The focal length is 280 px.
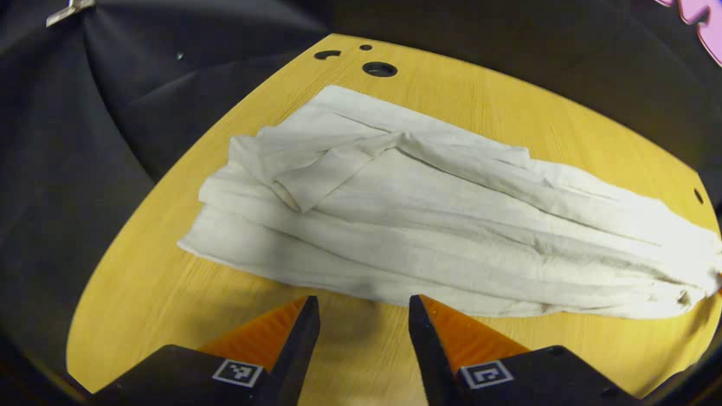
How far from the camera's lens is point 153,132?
16.96 inches

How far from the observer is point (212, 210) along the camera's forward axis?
220 millimetres

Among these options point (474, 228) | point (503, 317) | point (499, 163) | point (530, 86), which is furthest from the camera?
point (530, 86)

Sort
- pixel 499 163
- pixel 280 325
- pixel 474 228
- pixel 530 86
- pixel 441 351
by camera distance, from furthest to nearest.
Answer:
pixel 530 86, pixel 499 163, pixel 474 228, pixel 280 325, pixel 441 351

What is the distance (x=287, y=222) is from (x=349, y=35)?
46.3 centimetres

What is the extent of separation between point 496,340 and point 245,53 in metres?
0.611

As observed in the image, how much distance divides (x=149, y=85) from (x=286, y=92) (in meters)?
0.338

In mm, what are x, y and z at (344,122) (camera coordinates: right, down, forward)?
(-18, -102, 298)

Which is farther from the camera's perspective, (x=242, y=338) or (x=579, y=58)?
(x=579, y=58)

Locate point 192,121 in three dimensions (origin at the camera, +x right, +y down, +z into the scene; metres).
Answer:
(-0.354, -0.183, 0.478)

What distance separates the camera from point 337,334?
171 mm

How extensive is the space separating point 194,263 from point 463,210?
0.233 metres

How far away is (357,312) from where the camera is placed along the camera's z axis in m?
0.182

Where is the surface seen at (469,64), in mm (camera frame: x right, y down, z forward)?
(208, -295, 436)

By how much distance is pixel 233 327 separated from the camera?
164 millimetres

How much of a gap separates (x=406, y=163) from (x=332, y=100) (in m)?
0.140

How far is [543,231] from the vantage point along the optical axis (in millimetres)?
219

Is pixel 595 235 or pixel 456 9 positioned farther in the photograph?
pixel 456 9

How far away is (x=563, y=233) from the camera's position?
8.56 inches

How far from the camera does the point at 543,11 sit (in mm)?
246

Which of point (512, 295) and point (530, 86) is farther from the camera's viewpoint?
point (530, 86)

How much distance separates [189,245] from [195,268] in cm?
2.5

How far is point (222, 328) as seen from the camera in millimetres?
163
